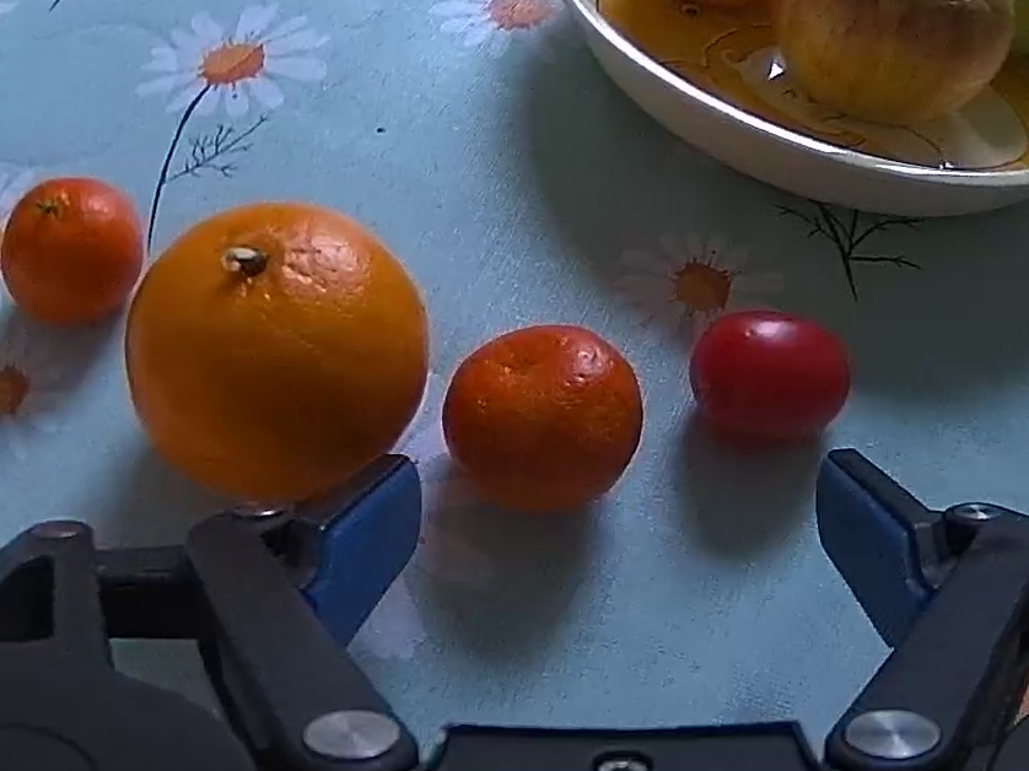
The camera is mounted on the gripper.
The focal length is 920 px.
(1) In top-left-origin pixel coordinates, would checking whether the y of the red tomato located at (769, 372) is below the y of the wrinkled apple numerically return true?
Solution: No.
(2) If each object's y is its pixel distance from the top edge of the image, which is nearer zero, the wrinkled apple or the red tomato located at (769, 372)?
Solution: The wrinkled apple.
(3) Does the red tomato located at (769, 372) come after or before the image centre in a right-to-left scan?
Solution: Before.
